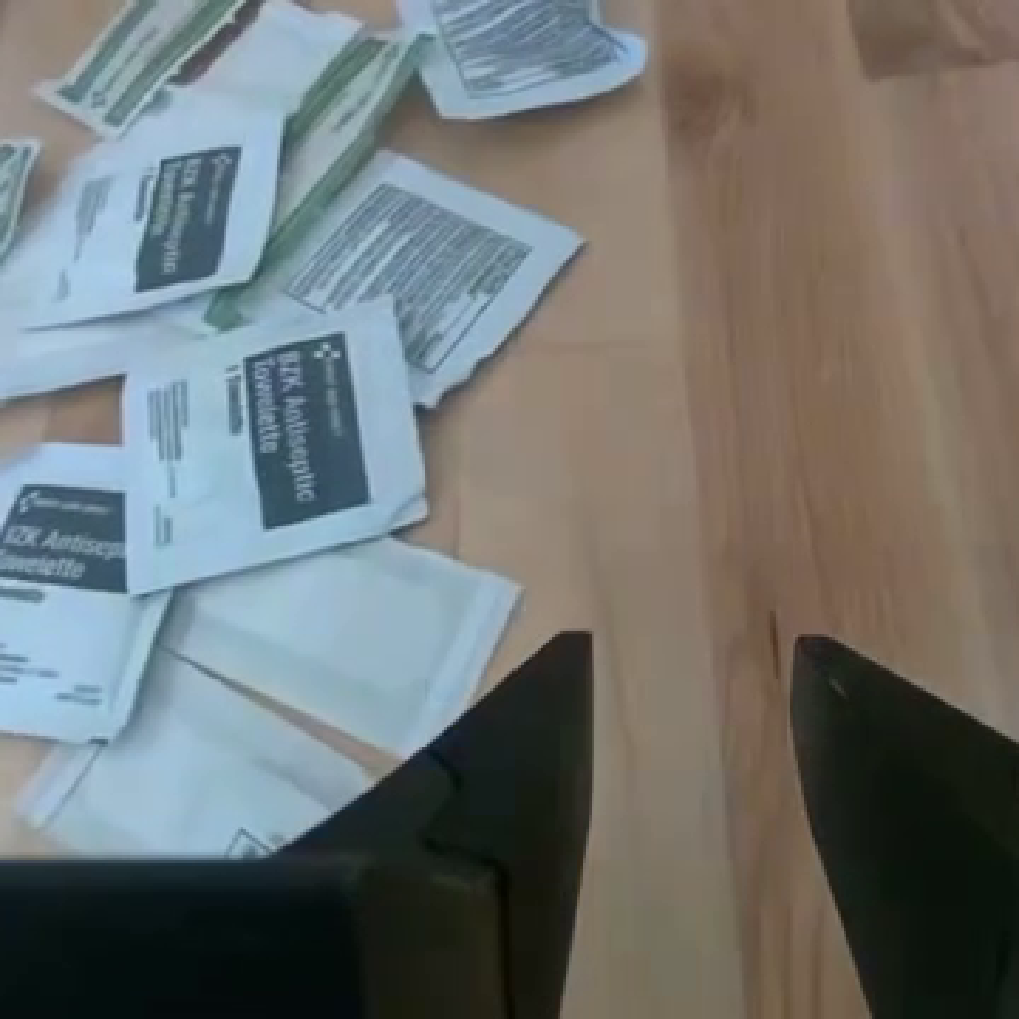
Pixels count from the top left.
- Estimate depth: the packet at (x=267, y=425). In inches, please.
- 6.9 in
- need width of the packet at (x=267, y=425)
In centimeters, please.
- 6.0 cm
